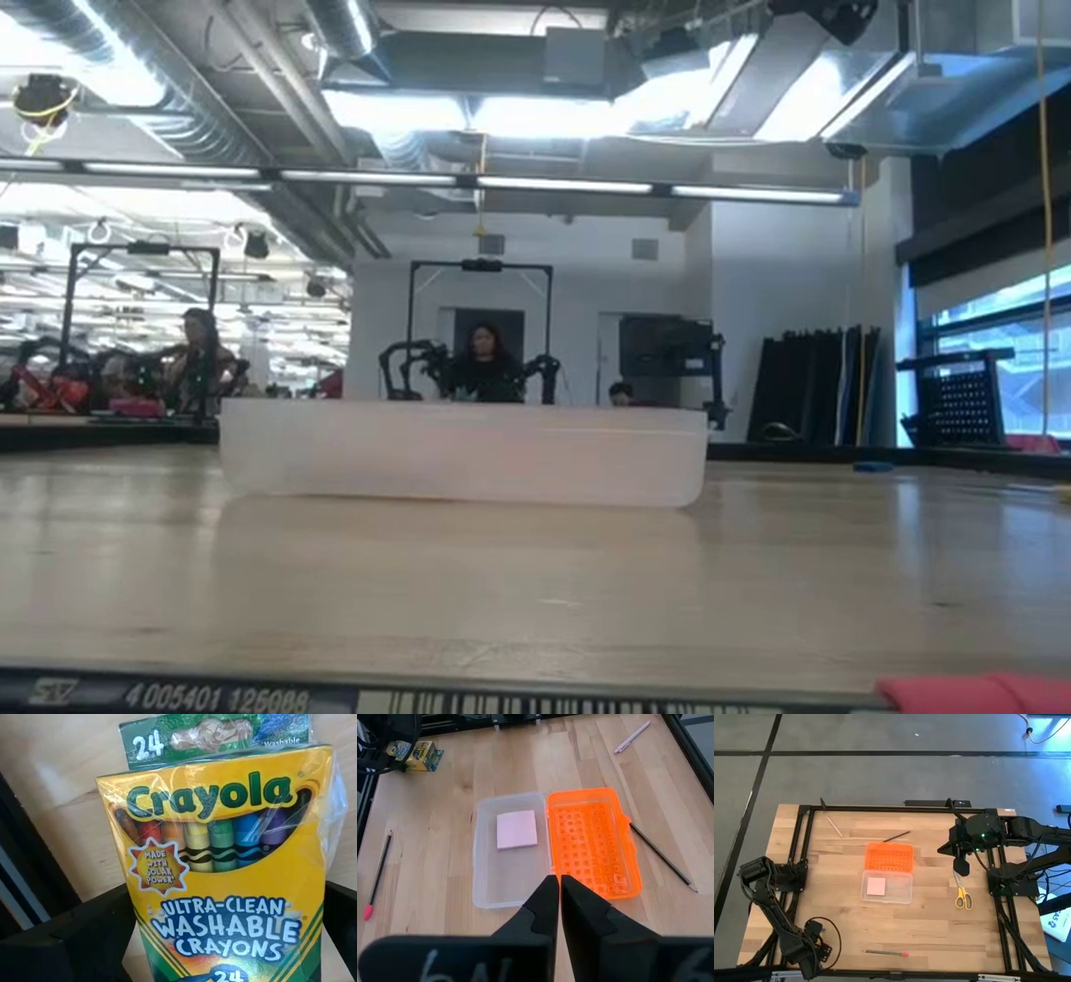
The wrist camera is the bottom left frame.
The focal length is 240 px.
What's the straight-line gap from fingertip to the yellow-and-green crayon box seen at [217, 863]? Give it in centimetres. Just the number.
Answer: 3.3
